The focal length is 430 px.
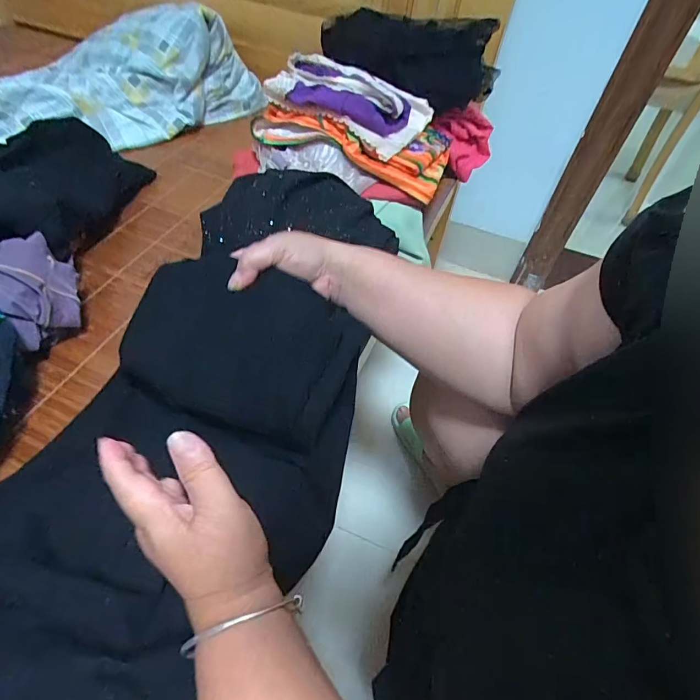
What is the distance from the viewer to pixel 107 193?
1.984 ft

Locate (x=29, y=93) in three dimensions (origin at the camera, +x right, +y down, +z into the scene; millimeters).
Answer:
(-498, -399, 666)

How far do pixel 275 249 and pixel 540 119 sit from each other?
39.20 inches

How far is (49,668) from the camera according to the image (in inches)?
9.88

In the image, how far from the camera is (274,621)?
0.24m

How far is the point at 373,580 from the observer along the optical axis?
2.433 feet

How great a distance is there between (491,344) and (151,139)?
0.70 m

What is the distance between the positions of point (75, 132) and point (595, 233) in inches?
69.83

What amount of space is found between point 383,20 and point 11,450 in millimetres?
775

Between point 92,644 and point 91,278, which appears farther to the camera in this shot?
point 91,278

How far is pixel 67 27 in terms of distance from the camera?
1013 millimetres

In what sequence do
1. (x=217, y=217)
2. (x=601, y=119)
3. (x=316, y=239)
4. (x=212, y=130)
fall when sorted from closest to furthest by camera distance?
(x=316, y=239) < (x=217, y=217) < (x=212, y=130) < (x=601, y=119)

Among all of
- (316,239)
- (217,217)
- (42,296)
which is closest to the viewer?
(316,239)

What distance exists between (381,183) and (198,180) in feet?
1.01

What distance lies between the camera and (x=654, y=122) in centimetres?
163.0

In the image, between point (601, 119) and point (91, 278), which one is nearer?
point (91, 278)

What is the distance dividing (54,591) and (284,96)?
58.3cm

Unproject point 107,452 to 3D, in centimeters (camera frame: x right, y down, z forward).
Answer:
(-16.0, 6.8, 28.2)

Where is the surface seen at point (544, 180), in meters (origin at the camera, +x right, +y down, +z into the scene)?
(0.595, -0.519, 1.310)

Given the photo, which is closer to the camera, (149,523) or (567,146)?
(149,523)

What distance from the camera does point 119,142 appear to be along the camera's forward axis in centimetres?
73.7

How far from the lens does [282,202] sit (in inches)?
19.27

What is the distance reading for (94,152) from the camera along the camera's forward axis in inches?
24.34
